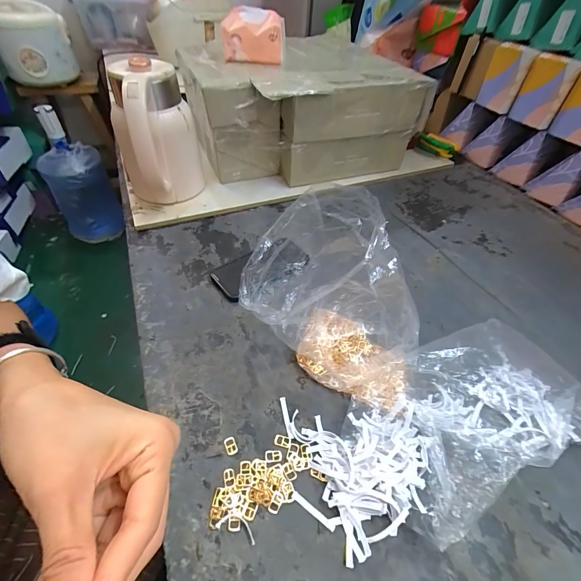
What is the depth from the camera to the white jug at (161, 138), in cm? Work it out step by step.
Opposite edges: (134, 55), (174, 203)
True size across the line of sight ≈ 29.4 cm
Size in pixels = √((174 − 134)² + (203 − 55)²) = 153 px
Focal length ≈ 310 px
Depth = focal length × true size / size in pixels = 310 × 29.4 / 153 = 59.6 cm
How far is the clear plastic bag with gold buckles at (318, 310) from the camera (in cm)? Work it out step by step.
Opposite edges: (360, 186), (360, 401)
True size across the line of sight ≈ 24.6 cm
Size in pixels = 401 − 186 = 215 px
Depth = focal length × true size / size in pixels = 310 × 24.6 / 215 = 35.5 cm
